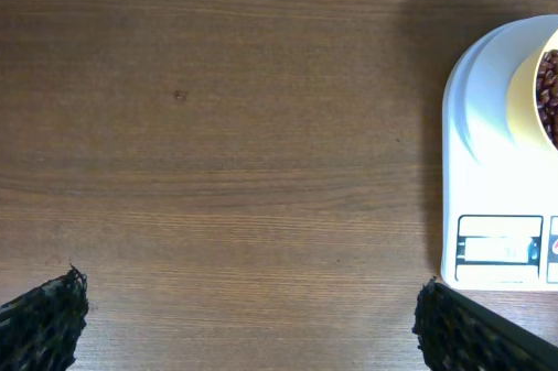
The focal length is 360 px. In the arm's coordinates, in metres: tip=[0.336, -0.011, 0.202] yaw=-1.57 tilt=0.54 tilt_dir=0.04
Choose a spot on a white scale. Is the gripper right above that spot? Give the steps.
White scale: at (525, 216)
Spot straight below the gripper: (261, 233)
Gap right in the image ~ 0.213 m
Gap up in the image ~ 0.018 m
Image right, in the arm's axes = (cos(yaw), sin(yaw)) = (cos(-1.57), sin(-1.57)) = (0.001, -1.000)
Image up, in the arm's axes = (-sin(yaw), cos(yaw)) = (1.000, 0.001)
Move = gap right * image right + gap up * image up = 0.213 * (0.001, -1.000) + 0.018 * (1.000, 0.001) = (0.018, -0.213) m
Goal = tip + move = (0.336, -0.011) + (0.018, -0.213) = (0.354, -0.224) m
Distance to move = sqrt(0.018**2 + (-0.213)**2) = 0.214 m
Lined up (within 0.02 m)? 0.214 >= 0.02, so no
